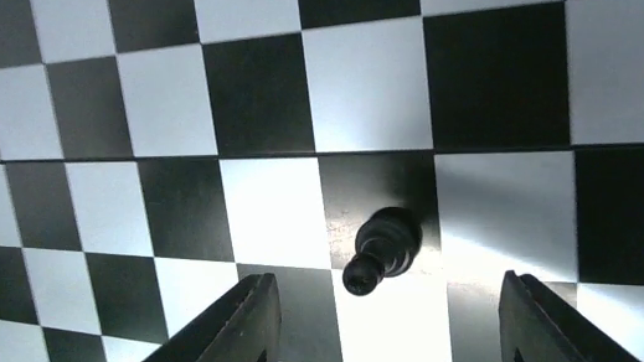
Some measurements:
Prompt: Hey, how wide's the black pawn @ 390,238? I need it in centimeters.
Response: 1.5 cm.

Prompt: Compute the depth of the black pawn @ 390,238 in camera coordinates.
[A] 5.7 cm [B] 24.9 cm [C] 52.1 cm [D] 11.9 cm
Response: D

